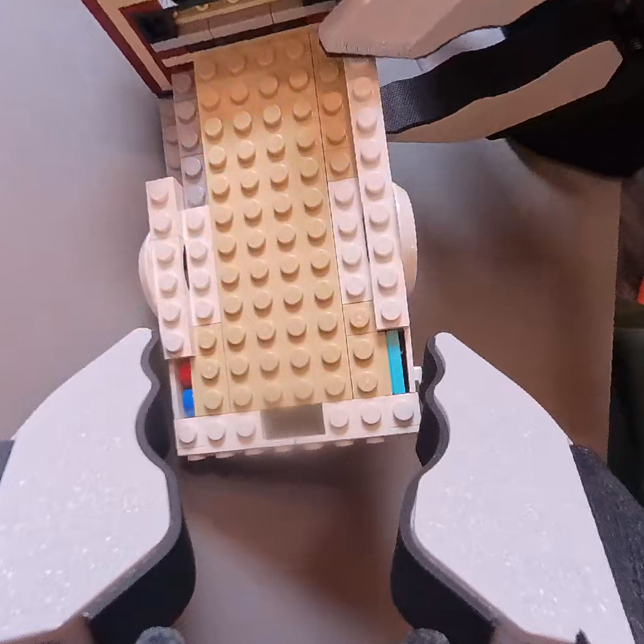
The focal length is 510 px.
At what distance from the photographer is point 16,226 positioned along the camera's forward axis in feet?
0.43

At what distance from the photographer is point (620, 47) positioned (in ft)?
0.54

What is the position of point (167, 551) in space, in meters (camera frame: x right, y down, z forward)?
(-0.022, 0.032, 0.067)

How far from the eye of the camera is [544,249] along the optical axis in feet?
0.95

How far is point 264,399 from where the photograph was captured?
0.13 metres

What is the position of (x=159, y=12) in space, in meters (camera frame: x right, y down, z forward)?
(-0.039, -0.072, 0.128)

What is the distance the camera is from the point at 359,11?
0.410ft

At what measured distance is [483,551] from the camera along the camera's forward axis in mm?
70

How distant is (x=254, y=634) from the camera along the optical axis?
0.482 feet

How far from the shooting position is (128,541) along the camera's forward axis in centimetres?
6.7

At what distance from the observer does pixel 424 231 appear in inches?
9.16
